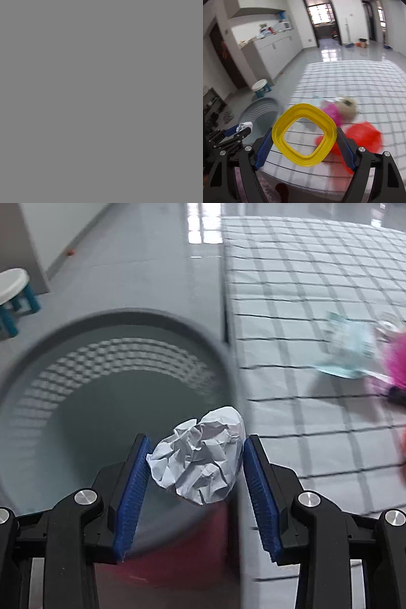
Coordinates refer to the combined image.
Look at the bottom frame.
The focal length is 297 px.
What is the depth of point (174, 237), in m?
1.61
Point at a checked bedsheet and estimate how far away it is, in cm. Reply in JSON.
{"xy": [343, 276], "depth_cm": 40.5}
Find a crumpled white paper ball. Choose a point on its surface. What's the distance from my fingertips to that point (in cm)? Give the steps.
Where the fingertips would meet: at (197, 444), depth ≈ 13.1 cm
Crumpled white paper ball: at (200, 459), depth ≈ 10.6 cm
Ahead = object depth − fingertip depth = 10.6 − 13.1 = -2.5 cm
Right of the fingertips ≈ 0.1 cm
Down from the fingertips ≈ -0.1 cm
Total distance = √(ahead² + right² + down²) = √((-2.5)² + 0.1² + (-0.1)²) = 2.5 cm
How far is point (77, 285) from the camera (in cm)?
130.6
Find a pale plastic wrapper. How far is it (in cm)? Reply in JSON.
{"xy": [347, 348], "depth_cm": 25.5}
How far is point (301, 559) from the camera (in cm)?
6.3
